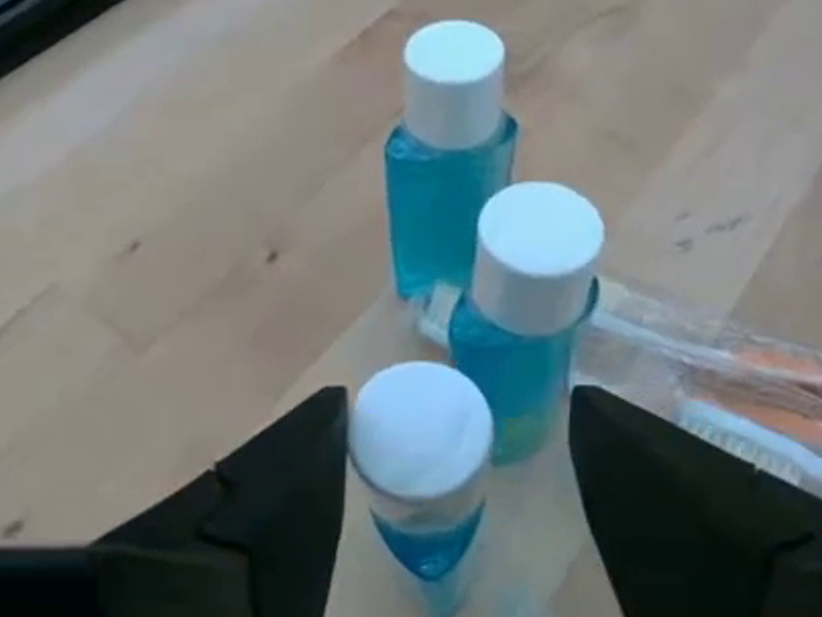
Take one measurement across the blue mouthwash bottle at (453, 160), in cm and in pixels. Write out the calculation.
True size ≈ 3.3 cm
Endpoints: (384, 151), (511, 169)
Size in the image = √((511 - 384)² + (169 - 151)²) = 128 px
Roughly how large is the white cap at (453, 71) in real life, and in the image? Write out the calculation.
True size ≈ 2.8 cm
Endpoints: (453, 21), (453, 149)
Size in the image = 149 - 21 = 128 px
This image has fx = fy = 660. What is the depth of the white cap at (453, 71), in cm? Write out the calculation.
Distance from the camera = focal length · true size / size in the image = 660 · 2.8 / 128 = 14.4 cm
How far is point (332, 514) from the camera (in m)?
0.092
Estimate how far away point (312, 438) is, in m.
0.085
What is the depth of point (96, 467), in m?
0.185
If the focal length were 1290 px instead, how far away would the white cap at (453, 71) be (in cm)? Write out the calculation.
Distance from the camera = focal length · true size / size in the image = 1290 · 2.8 / 128 = 28.2 cm
